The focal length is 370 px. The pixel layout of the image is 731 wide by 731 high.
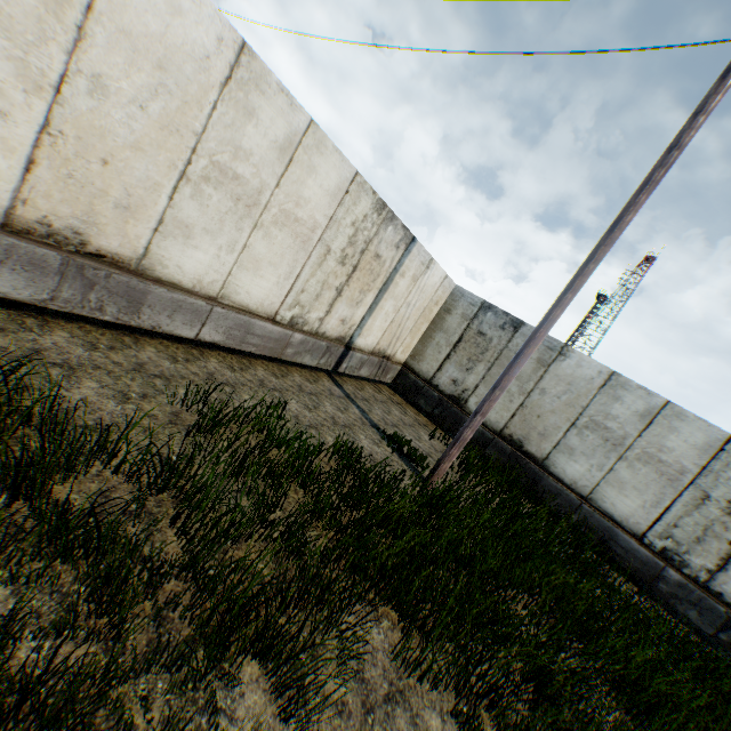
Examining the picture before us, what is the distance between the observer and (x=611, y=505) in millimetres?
8445

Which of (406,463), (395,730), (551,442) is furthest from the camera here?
(551,442)

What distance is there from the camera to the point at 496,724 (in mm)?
2848

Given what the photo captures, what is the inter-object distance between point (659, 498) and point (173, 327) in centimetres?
1027

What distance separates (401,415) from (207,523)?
7291mm

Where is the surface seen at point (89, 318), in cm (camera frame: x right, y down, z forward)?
(-361, -62, 479)

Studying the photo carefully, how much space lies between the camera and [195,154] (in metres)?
4.33

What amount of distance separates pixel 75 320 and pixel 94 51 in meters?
2.83

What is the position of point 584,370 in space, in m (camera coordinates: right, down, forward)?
(5.44, 0.13, 9.09)

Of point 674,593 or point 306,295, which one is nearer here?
point 306,295

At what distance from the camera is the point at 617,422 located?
8.61 meters

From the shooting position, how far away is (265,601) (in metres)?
2.20

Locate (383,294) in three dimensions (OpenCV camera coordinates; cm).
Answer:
(42, -169, 865)

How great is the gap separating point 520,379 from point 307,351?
5.78 m

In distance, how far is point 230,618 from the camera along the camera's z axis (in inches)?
81.3

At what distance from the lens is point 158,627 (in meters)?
2.08

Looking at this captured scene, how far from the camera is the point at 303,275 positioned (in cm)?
657

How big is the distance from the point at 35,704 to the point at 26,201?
409cm

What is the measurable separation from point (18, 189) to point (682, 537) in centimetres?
1214

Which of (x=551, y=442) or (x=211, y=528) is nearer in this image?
(x=211, y=528)

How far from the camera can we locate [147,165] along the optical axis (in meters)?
4.06

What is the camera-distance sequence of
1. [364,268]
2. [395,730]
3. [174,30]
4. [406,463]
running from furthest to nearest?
[364,268] → [406,463] → [174,30] → [395,730]

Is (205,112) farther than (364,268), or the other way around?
(364,268)
